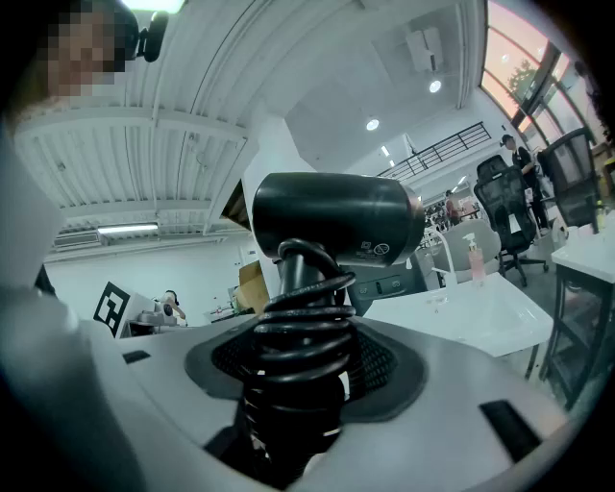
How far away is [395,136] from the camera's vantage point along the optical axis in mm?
4513

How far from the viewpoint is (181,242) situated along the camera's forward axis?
10.163ft

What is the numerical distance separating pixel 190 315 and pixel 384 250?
452.4 cm

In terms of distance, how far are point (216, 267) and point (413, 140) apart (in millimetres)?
8137

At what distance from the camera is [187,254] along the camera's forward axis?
10.895ft

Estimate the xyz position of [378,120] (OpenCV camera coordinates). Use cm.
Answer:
(246.5, -434.2, 389.5)

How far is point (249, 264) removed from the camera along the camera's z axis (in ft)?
5.529

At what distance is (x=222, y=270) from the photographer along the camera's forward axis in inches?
148.81

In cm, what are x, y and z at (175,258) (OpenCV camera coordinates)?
(-352.9, 37.3, 307.1)

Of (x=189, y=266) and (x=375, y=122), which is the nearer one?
(x=189, y=266)

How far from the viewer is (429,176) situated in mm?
4174

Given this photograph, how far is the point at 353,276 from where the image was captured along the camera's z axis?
0.324ft

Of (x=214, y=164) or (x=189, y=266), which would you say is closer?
(x=214, y=164)

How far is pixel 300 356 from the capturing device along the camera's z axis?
0.217ft

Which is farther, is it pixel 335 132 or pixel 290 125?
pixel 335 132

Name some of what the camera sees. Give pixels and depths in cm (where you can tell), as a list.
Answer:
- dryer (336, 216): 10.3 cm
- cord (300, 332)

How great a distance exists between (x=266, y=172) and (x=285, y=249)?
4.074ft

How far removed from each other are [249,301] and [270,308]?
6.224 feet
